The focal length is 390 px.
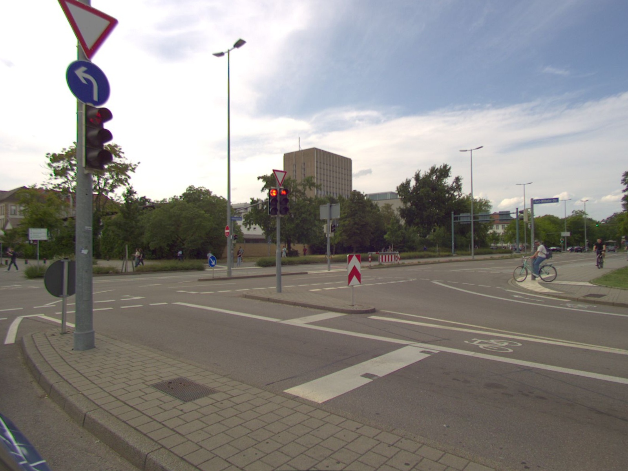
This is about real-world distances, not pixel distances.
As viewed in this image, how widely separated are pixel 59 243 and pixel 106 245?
10166 millimetres

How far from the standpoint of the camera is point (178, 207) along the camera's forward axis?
128 feet

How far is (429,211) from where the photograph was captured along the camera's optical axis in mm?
79355

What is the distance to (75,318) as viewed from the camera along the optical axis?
27.6ft

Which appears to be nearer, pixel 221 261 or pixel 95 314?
pixel 95 314

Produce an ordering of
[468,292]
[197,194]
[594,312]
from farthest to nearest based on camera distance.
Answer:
1. [197,194]
2. [468,292]
3. [594,312]

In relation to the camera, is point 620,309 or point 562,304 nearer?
point 620,309

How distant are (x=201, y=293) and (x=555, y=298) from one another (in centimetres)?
1166

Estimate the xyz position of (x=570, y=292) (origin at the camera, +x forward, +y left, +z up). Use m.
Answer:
(13.65, -9.00, -1.93)

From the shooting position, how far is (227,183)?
21348 millimetres

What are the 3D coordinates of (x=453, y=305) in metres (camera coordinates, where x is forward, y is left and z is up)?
(10.87, -3.88, -1.89)

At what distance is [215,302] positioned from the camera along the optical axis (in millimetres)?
10953

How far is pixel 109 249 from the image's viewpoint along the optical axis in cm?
5071

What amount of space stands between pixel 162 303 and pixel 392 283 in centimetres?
936

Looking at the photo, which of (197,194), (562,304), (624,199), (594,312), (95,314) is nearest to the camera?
(95,314)

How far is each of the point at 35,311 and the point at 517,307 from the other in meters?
12.4

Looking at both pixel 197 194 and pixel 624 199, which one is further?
pixel 624 199

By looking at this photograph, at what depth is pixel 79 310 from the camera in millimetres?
9711

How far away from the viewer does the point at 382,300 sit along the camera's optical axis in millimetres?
11687

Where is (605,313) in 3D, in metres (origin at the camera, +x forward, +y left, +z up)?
(9.74, -7.29, -1.90)

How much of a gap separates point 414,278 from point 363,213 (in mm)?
51652

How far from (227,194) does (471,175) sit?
32.1 m

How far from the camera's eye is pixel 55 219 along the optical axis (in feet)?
193
